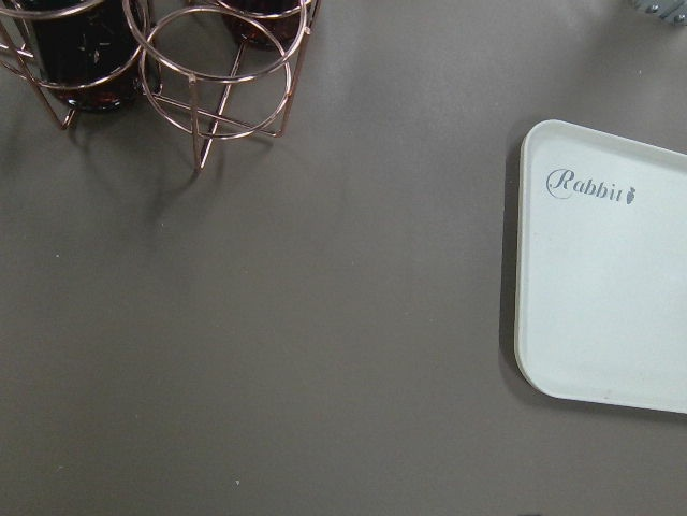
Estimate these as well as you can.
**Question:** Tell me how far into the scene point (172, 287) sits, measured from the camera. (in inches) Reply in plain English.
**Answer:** Along the camera's viewing axis, point (172, 287) is 12.6 in out.

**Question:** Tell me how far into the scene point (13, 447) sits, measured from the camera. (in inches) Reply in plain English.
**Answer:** Along the camera's viewing axis, point (13, 447) is 11.0 in out.

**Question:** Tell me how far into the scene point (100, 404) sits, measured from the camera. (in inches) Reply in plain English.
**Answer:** Along the camera's viewing axis, point (100, 404) is 11.6 in out.

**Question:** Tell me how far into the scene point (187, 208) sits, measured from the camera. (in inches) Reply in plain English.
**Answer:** Along the camera's viewing axis, point (187, 208) is 13.1 in out.

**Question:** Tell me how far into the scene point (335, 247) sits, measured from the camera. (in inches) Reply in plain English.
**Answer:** Along the camera's viewing axis, point (335, 247) is 13.9 in out.

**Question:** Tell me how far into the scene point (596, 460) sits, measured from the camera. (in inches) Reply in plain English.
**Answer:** Along the camera's viewing axis, point (596, 460) is 14.5 in out.

